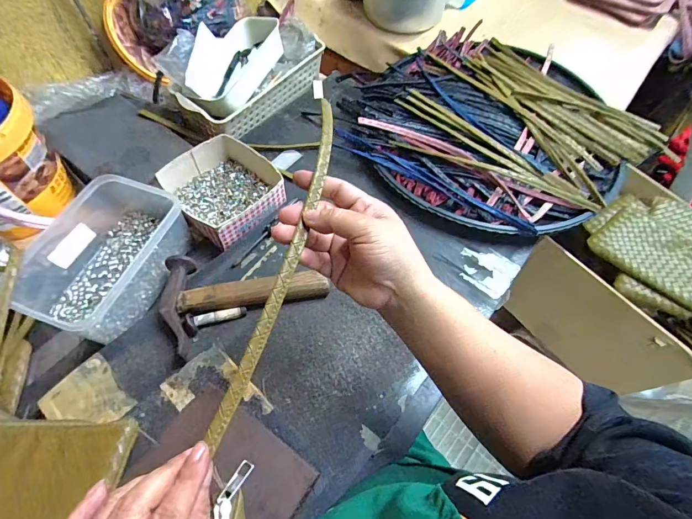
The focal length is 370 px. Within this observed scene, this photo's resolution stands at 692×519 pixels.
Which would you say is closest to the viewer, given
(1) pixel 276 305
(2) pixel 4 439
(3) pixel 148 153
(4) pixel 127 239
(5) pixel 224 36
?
(1) pixel 276 305

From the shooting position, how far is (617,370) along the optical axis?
27.73 inches

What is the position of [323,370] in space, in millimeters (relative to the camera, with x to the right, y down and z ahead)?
(-25, 128, 426)

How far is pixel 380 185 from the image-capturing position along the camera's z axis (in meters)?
0.61

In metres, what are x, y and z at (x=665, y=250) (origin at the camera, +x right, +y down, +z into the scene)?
(0.540, -0.014, 0.624)

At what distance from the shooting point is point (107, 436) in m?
0.30

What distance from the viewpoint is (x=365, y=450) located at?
1.259ft

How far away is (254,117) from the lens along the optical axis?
0.65m

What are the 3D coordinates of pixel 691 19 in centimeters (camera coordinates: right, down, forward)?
(86.4, -60.2, 92.3)

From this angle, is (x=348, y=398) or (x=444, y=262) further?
(x=444, y=262)

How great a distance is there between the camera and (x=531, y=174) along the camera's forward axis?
56.6cm

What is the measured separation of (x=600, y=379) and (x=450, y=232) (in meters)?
0.49

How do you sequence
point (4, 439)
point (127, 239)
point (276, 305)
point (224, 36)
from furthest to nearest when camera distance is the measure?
point (224, 36) > point (127, 239) > point (4, 439) > point (276, 305)

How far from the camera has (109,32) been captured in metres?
0.61

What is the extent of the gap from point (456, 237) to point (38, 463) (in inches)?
20.74

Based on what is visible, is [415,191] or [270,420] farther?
[415,191]

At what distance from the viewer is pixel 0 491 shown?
0.30 m

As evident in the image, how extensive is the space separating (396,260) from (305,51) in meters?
0.57

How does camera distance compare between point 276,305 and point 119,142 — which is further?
point 119,142

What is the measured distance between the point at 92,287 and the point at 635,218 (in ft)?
2.84

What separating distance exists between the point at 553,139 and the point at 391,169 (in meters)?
0.27

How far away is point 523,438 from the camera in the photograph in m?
0.27

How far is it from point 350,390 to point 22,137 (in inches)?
20.31
